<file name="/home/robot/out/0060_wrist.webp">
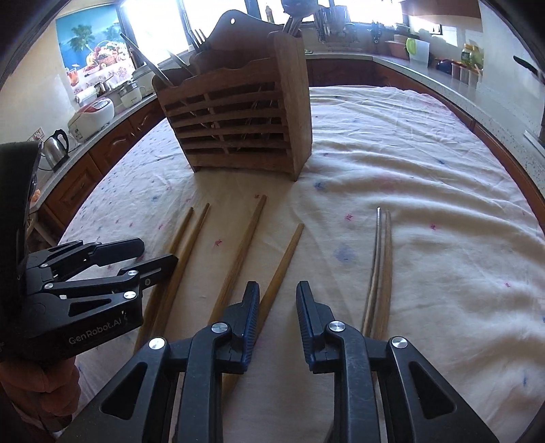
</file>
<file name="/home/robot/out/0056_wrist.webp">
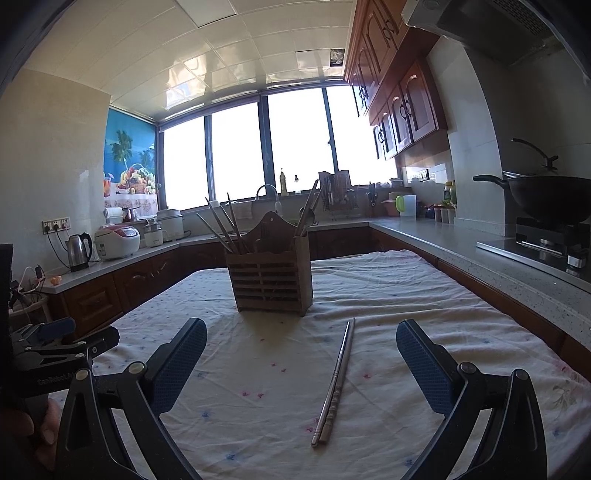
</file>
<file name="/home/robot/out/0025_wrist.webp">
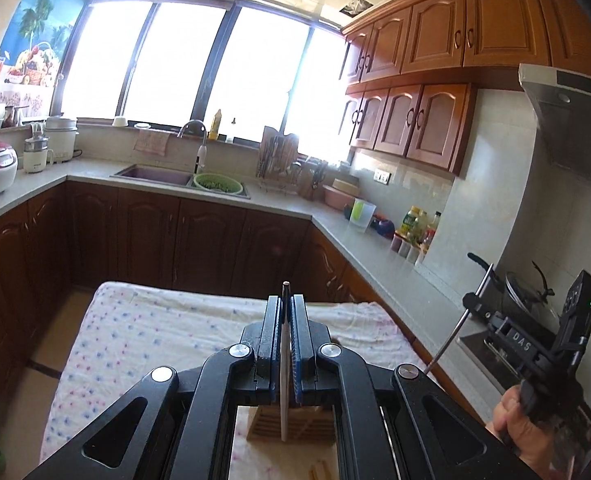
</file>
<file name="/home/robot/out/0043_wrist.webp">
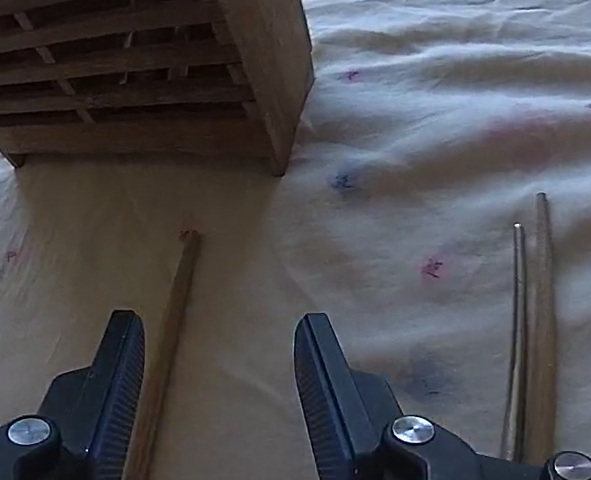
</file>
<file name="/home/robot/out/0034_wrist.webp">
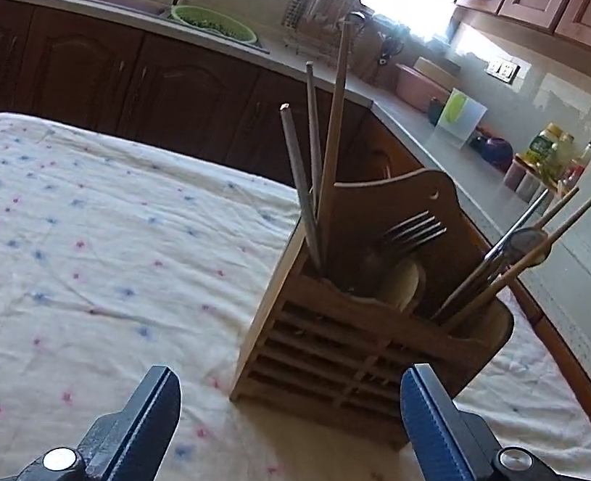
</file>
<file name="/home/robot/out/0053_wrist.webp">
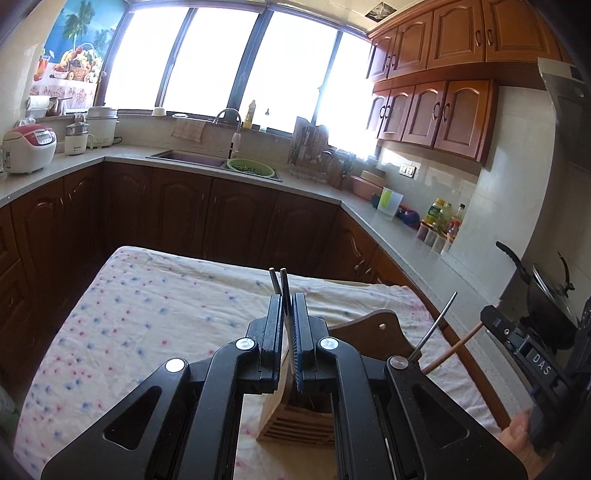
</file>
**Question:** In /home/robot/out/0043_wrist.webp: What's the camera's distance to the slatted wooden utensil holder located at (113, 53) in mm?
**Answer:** 168

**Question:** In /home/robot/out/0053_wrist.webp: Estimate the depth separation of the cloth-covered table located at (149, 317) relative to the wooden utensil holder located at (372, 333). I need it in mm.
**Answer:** 119

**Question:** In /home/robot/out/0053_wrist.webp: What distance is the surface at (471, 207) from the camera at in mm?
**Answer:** 705

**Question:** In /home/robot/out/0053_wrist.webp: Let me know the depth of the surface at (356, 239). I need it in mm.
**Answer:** 1039

